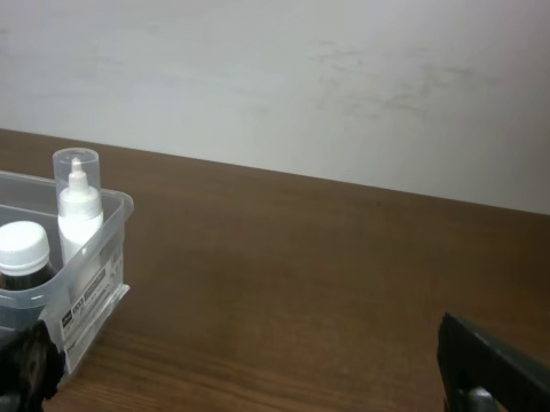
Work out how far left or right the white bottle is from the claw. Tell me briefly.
Around 10.9cm left.
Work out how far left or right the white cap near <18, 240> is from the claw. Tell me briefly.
Around 12.8cm left.
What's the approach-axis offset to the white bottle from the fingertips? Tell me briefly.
Still 17.1cm.
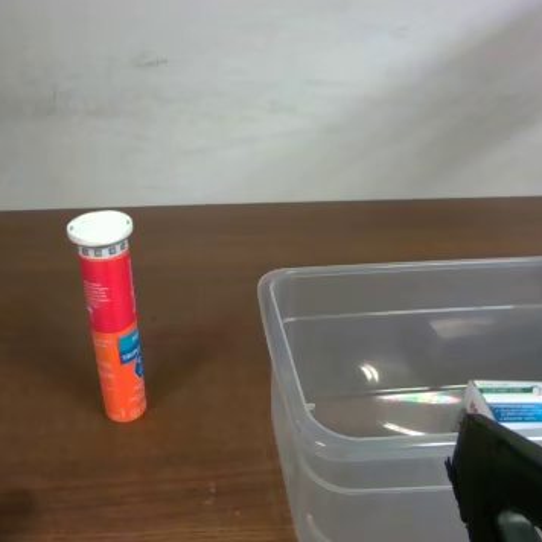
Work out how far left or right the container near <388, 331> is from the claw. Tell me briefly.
Around 10.9cm right.
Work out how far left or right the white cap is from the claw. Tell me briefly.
Around 6.4cm left.
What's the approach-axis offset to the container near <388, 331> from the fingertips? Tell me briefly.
Still 19.6cm.
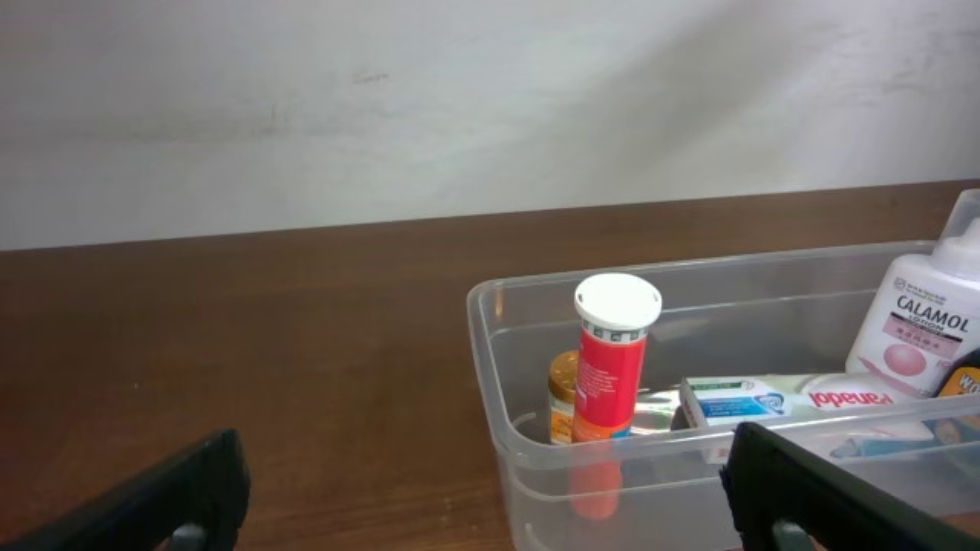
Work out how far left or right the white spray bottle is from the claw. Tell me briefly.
Around 26.6cm right.
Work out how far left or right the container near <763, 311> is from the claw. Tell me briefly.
Around 18.4cm right.
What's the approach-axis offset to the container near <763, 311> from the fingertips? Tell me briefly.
Still 21.9cm.
